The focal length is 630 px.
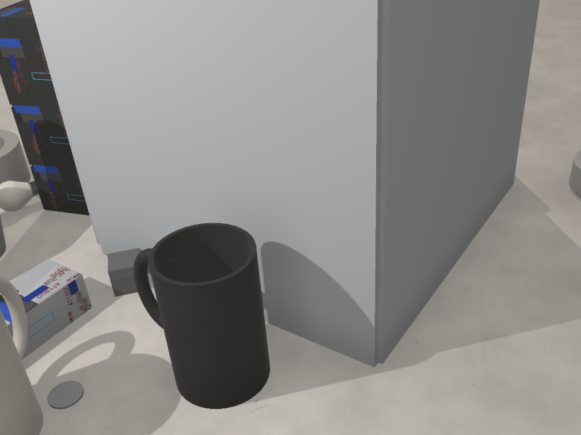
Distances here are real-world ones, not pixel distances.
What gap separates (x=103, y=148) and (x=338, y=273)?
0.226 metres

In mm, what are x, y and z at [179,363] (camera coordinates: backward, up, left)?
(-421, -98, 75)

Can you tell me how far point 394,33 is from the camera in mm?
335

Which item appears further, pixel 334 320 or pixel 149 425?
pixel 334 320

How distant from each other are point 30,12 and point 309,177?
338mm

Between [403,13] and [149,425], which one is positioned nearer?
[403,13]

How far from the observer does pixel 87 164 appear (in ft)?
1.774

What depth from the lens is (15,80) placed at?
0.596 meters

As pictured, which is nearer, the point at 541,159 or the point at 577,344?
the point at 577,344

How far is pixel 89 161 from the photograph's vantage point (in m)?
0.536

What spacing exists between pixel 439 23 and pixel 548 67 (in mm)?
645

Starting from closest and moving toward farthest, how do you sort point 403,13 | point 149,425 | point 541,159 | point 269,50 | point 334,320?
point 403,13 → point 269,50 → point 149,425 → point 334,320 → point 541,159

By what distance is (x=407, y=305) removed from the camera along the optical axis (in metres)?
0.471

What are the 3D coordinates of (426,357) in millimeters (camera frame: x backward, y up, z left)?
(-460, -103, -100)

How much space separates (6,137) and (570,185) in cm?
62.6

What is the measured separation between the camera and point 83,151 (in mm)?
534

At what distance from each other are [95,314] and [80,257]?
0.093 metres

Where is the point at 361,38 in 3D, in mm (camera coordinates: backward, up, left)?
(-332, 95, -37)

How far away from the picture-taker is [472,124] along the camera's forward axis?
48.9 cm

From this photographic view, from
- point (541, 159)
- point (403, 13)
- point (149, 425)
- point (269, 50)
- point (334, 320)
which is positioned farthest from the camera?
point (541, 159)

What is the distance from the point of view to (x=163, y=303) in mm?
396

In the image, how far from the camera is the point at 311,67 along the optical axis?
0.359m

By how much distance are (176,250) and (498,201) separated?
1.140ft
